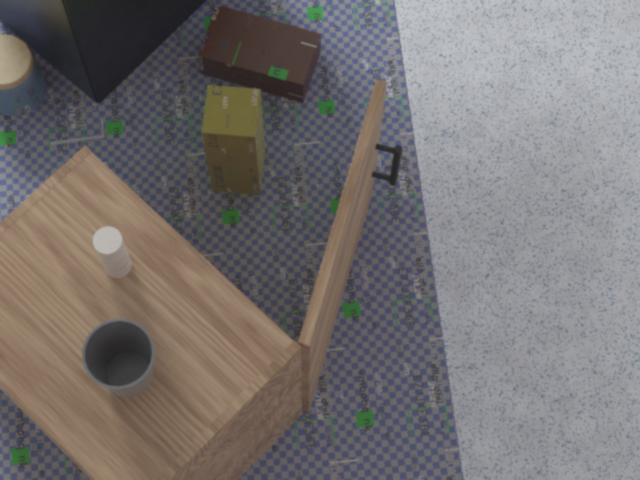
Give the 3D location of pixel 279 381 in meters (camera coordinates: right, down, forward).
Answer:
(-0.047, 0.165, 1.594)

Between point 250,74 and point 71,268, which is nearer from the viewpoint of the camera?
point 71,268

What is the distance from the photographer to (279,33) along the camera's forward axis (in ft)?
6.614

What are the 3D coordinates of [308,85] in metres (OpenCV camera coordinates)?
(-0.017, -0.231, 2.047)

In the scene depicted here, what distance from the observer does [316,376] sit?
1.839 m

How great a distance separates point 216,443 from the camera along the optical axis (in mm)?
1562

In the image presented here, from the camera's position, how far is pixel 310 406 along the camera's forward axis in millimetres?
1887

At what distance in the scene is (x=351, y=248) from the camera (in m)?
1.853

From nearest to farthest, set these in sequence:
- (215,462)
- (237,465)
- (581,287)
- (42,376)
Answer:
(42,376), (215,462), (237,465), (581,287)

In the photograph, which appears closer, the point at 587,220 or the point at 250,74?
the point at 250,74

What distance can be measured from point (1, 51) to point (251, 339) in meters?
0.671

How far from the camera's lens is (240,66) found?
199.8 centimetres

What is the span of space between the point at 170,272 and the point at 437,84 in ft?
4.467

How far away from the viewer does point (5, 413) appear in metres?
1.890

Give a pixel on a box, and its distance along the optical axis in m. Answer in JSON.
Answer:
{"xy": [259, 53], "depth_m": 2.005}

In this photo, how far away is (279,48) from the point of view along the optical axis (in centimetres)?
200.8

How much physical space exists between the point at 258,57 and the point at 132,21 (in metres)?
0.190

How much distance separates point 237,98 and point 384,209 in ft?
1.003

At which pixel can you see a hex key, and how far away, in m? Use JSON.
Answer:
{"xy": [85, 138], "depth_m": 2.020}
